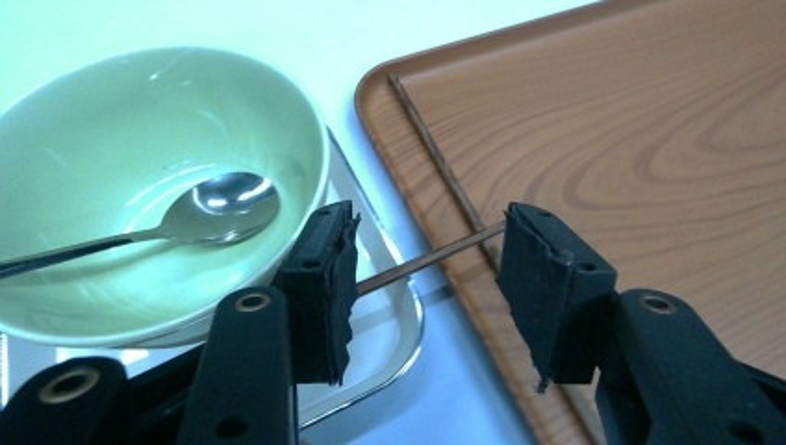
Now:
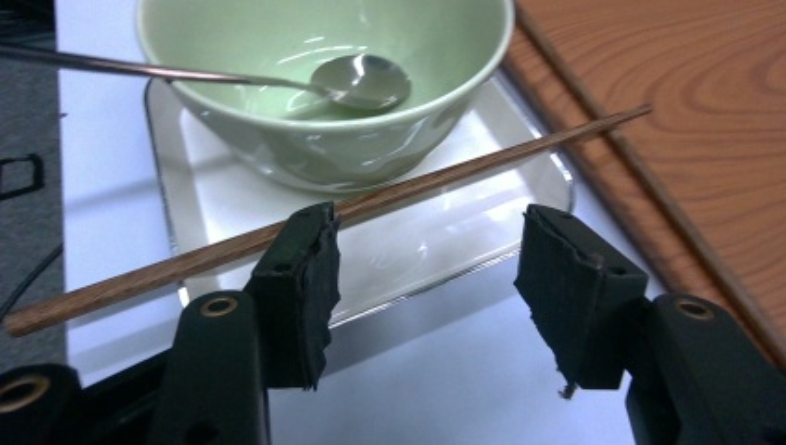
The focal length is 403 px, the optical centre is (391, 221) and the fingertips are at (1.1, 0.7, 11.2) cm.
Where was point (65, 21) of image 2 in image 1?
out of view
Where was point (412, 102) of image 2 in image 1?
[277, 228]
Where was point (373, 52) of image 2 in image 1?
[243, 168]
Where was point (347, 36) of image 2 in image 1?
[218, 151]
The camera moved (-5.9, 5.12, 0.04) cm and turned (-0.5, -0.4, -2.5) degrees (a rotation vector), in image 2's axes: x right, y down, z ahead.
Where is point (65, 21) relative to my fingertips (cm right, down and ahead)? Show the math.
Same point in image 1: out of view, so can't triangulate
Estimated depth: about 21.7 cm
Right of the camera: about -17.7 cm
Down from the camera: about -10.9 cm
Offset = (right, down, depth) - fingertips = (-17.7, -10.9, 21.7) - (1.1, 0.7, 11.2) = (-18.8, -11.6, 10.5) cm
Would the fingertips close on that exact spot? no
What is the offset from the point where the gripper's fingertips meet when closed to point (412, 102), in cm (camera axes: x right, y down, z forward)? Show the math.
Same point in image 1: (277, 228)
Lens distortion: small
Corrected for the turn = (277, 228) rotated by (0.5, 0.4, 2.5) degrees = (280, 220)
Parallax in x = 280 - 412 = -132 px
Pixels from centre = 280 - 391 = -111 px
Depth = (focal length * move right - pixels from centre * move ahead) / parallax = (403 * (-5.9) - (-111) * 0.04) / (-132) = (-2377.7 - (-4.44)) / (-132) = -2373.26 / (-132) = 18.0 cm
Right of the camera = (x - centre x) * depth / focal length = (412 - 391) * 18.0 / 403 = 0.9 cm
Down from the camera = (y - centre y) * depth / focal length = (102 - 221) * 18.0 / 403 = -5.3 cm
Offset = (right, down, depth) - fingertips = (0.9, -5.3, 18.0) - (1.1, 0.7, 11.2) = (-0.2, -6.0, 6.8) cm
Would the fingertips close on that exact spot? no
